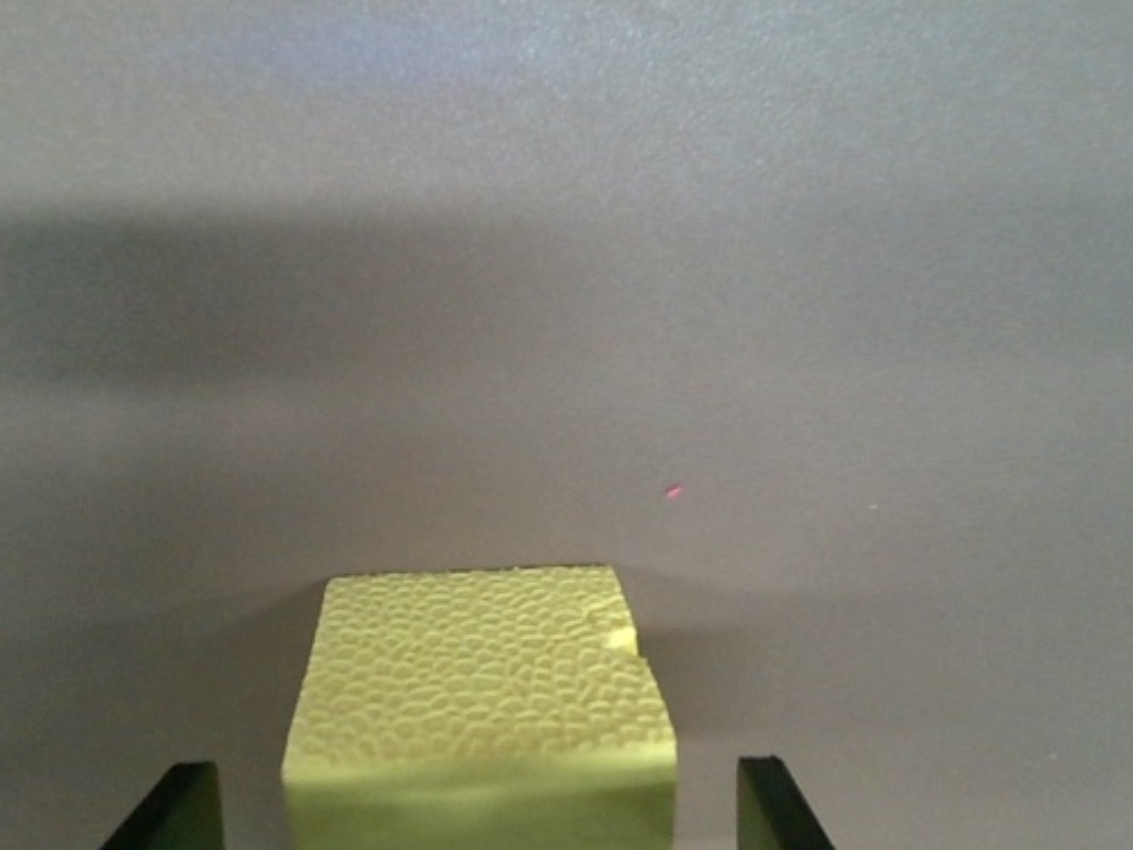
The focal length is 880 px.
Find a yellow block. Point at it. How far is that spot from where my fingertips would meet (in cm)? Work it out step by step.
Where the fingertips would meet: pixel (480, 769), depth ≈ 16.4 cm
Yellow block: pixel (479, 769), depth ≈ 12.3 cm
Forward = object depth − fingertip depth = 12.3 − 16.4 = -4.1 cm
Right of the fingertips ≈ 0.3 cm
Down from the fingertips ≈ -1.5 cm
Total distance = √(forward² + right² + down²) = √((-4.1)² + 0.3² + (-1.5)²) = 4.4 cm
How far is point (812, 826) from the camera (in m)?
0.124
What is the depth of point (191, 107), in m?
0.144
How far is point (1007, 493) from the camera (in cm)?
18.6
